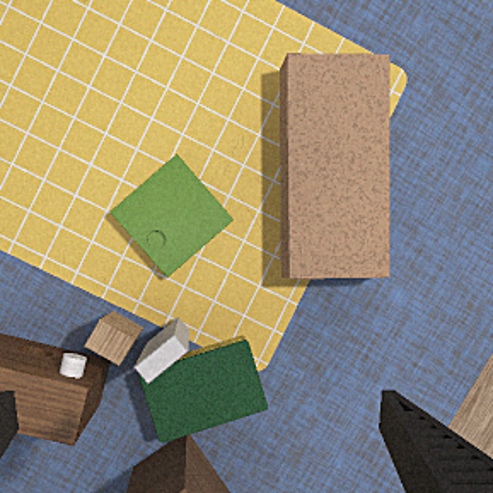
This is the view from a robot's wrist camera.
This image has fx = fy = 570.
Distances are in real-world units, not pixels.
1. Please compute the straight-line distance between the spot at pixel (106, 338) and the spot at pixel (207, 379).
10 centimeters
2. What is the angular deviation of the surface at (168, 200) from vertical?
90°
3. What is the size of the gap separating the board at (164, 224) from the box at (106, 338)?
5 centimeters
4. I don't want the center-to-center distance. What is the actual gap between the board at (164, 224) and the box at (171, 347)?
4 centimeters
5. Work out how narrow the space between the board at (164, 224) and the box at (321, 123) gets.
4 centimeters
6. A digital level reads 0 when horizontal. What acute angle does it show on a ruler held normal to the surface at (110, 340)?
89°
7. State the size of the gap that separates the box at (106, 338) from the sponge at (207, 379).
2 centimeters
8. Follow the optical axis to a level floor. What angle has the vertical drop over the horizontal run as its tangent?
84°
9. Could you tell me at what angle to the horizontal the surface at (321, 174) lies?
0°
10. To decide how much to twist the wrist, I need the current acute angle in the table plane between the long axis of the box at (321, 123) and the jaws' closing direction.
90°
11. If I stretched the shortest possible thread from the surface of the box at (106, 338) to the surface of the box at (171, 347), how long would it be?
1 centimeter
